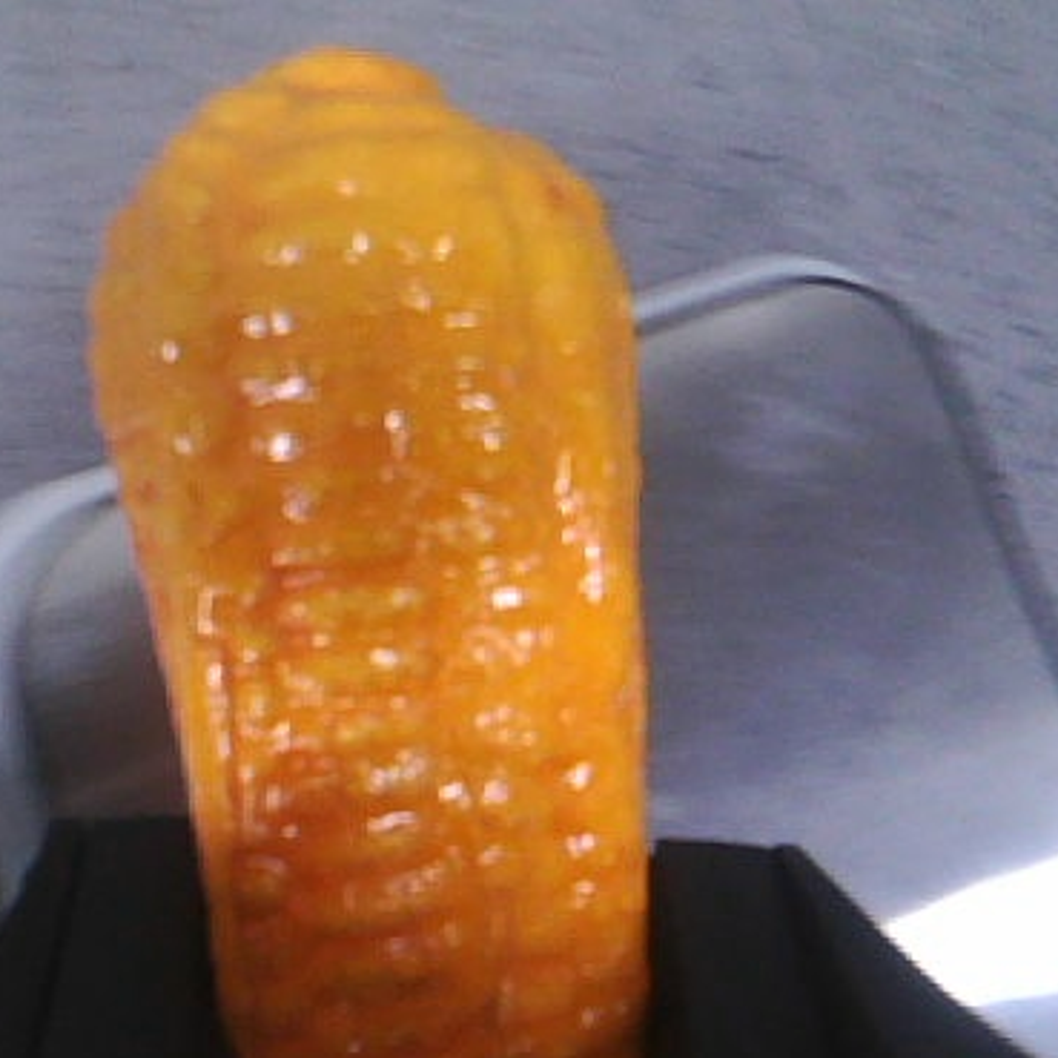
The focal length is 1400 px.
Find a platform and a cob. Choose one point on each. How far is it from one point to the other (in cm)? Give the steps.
Platform: pixel (844, 658), depth ≈ 19.1 cm
Cob: pixel (399, 718), depth ≈ 9.6 cm
Difference across the image ≈ 5.8 cm
Depth difference = 19.1 − 9.6 = 9.5 cm
Distance = √(difference across the image² + depth difference²) = √(5.8² + 9.5²) = 11.1 cm
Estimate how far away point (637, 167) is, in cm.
23.8
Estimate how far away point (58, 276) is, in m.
0.22
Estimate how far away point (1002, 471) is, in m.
0.23
